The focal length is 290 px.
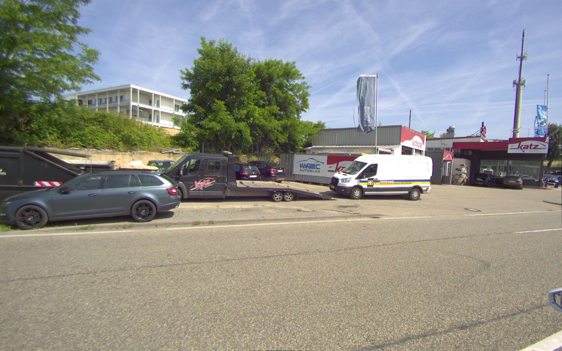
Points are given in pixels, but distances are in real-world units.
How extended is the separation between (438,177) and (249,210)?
25158mm

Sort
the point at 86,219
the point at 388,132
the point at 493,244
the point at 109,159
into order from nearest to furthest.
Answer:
the point at 493,244 → the point at 86,219 → the point at 109,159 → the point at 388,132

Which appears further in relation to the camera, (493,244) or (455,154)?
(455,154)

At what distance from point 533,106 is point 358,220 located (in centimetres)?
3418

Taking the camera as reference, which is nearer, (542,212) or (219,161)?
(219,161)

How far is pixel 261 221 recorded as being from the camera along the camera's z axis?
9.45 metres

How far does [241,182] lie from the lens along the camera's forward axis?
47.7ft

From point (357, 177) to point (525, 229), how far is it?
7912mm

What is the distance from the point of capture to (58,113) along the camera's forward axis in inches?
611

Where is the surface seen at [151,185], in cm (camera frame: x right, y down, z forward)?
(-403, 24, 884)

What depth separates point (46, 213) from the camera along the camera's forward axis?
771 cm

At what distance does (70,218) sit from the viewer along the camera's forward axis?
873cm

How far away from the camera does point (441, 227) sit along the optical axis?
28.9 feet

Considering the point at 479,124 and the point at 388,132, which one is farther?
the point at 479,124

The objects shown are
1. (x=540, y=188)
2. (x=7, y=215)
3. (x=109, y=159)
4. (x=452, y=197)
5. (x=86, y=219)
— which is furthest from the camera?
(x=540, y=188)

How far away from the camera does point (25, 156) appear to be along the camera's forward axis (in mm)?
9498

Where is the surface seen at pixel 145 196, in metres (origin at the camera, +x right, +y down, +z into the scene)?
(-4.15, 0.56, 8.66)

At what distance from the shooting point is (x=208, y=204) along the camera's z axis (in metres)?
11.8

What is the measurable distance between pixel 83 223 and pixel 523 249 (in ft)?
36.6

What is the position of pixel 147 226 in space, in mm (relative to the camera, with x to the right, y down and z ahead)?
(-3861, 1335, 8235)

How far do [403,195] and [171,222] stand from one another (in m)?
14.0

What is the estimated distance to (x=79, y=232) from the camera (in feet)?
23.4

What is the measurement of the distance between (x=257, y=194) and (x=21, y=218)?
9.44m
